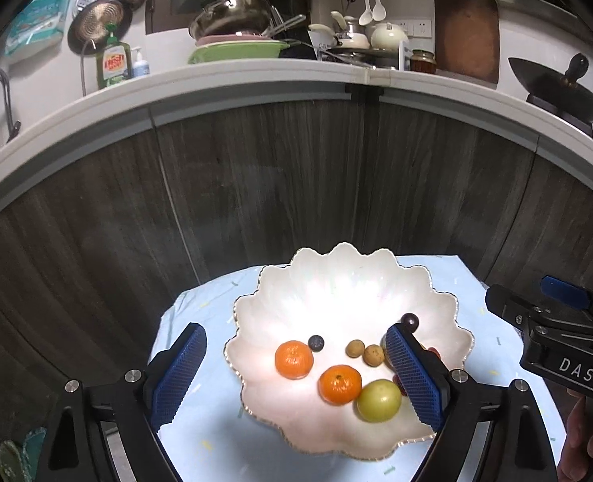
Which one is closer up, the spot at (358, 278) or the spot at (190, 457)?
The spot at (190, 457) is closer to the camera.

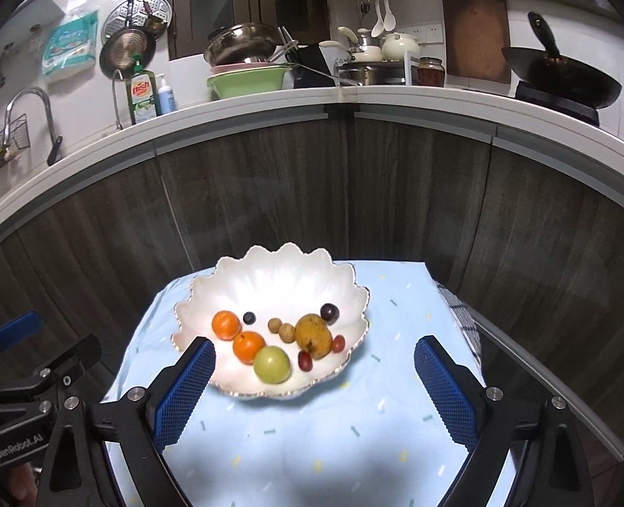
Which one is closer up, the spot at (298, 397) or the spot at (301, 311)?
The spot at (298, 397) is closer to the camera.

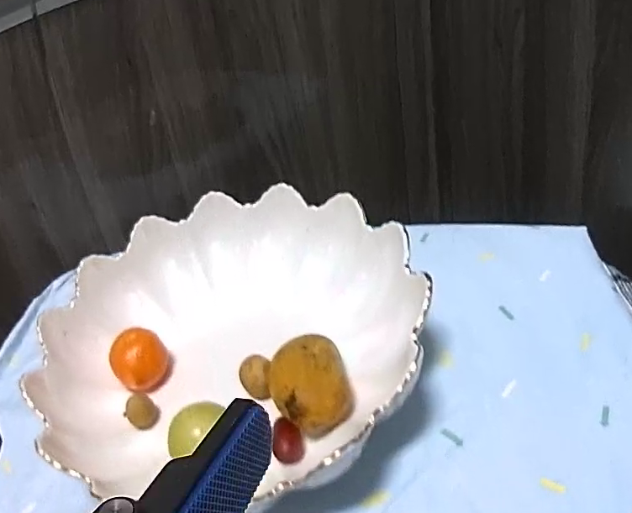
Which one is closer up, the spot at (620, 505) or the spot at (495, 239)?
The spot at (620, 505) is closer to the camera.

